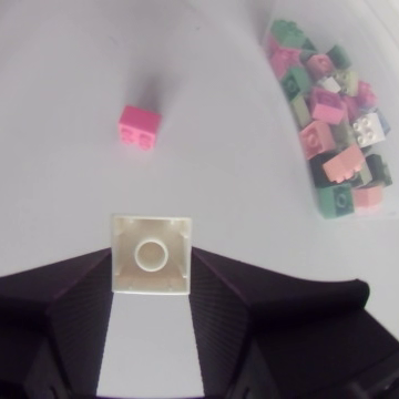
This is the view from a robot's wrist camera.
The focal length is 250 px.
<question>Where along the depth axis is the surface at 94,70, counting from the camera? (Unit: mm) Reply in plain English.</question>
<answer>Maybe 218 mm.</answer>
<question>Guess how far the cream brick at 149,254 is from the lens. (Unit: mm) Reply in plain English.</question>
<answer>Approximately 96 mm.</answer>
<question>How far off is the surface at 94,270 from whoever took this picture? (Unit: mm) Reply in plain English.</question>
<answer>Estimated at 70 mm.</answer>
